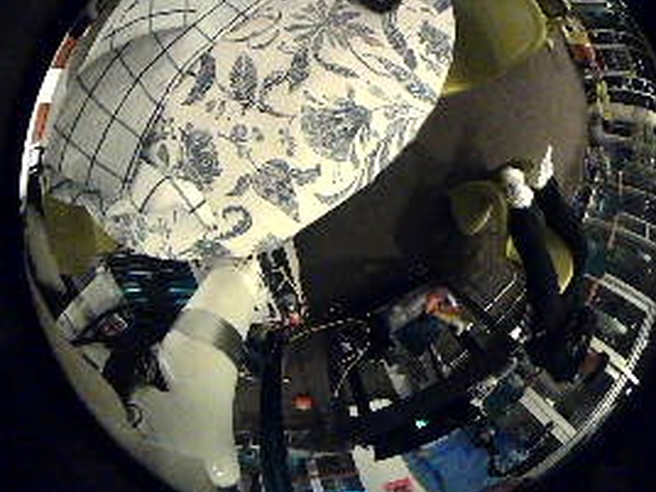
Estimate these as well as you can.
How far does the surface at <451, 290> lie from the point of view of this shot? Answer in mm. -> 927 millimetres from the camera.
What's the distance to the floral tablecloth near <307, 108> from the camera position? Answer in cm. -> I'd estimate 18.4 centimetres.
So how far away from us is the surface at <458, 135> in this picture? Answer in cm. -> 88.8 centimetres or so.
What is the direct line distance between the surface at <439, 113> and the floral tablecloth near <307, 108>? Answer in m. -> Straight line: 1.163 metres.
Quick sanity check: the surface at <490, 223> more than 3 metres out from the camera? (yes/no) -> no
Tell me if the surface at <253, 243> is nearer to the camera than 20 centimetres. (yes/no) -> no
